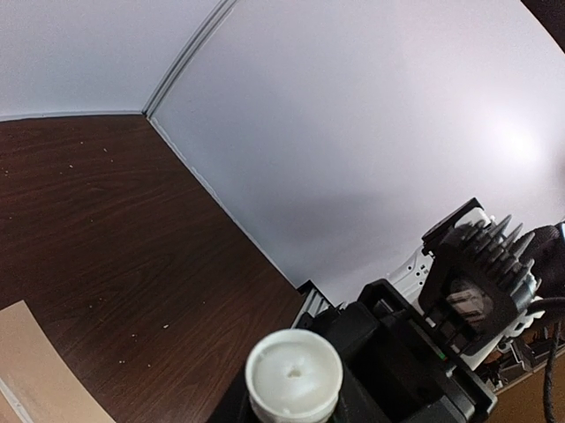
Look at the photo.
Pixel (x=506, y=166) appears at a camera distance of 56.8 centimetres.
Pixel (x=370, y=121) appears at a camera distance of 64.8 centimetres.
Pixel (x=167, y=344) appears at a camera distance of 40.5 centimetres.
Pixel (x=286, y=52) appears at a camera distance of 66.0 centimetres.
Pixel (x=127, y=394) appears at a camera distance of 30.5 centimetres.
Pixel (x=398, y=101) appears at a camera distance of 61.6 centimetres.
